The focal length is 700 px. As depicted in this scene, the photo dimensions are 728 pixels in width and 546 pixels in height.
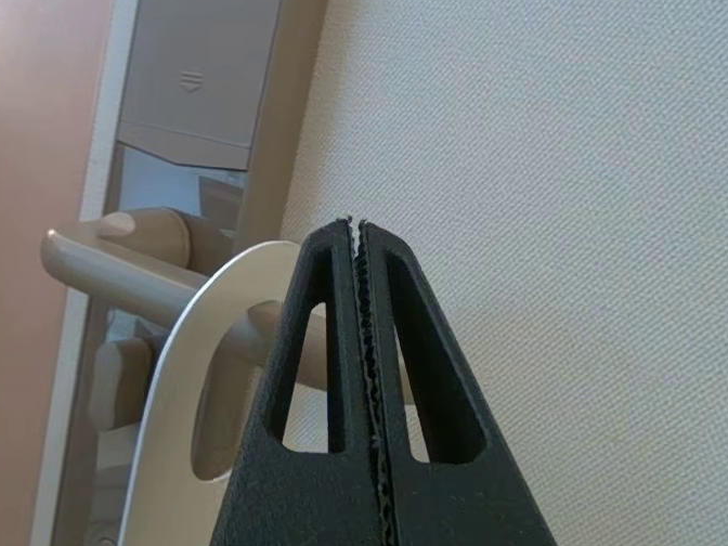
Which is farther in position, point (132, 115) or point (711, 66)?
point (132, 115)

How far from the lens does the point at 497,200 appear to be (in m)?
0.218

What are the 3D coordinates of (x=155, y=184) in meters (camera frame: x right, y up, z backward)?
(-0.084, 0.035, -0.273)

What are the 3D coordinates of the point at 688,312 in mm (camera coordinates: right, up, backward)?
(85, -11, -195)

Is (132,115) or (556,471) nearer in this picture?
(556,471)

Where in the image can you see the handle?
[108,269]

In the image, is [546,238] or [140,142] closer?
[546,238]

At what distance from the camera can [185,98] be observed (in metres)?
0.262

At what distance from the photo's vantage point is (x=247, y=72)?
24.6 centimetres

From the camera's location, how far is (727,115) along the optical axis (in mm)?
189

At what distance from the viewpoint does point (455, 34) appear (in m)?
0.223

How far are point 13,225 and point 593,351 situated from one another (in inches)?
13.44

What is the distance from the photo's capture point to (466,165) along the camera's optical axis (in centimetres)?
22.3

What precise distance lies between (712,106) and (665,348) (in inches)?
2.53

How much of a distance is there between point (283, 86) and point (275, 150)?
2.2 centimetres

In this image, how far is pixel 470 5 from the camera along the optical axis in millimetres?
220

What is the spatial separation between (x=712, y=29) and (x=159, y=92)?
18.8cm

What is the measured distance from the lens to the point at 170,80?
10.46 inches
